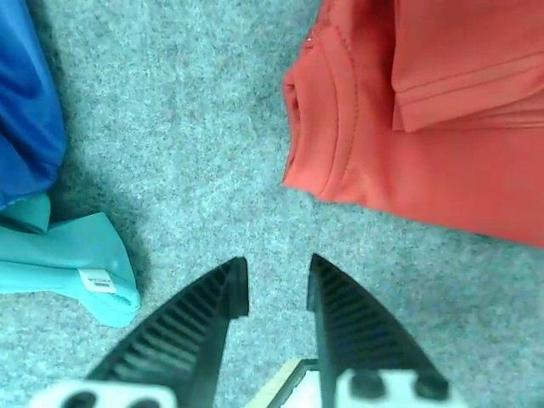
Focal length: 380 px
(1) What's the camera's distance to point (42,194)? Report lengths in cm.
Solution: 18.2 cm
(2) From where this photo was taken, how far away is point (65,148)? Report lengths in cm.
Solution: 18.3 cm
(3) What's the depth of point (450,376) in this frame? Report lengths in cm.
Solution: 23.4 cm
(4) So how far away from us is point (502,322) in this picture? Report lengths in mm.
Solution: 222 mm
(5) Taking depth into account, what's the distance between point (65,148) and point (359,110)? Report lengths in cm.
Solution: 13.6 cm
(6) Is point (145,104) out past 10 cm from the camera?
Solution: Yes
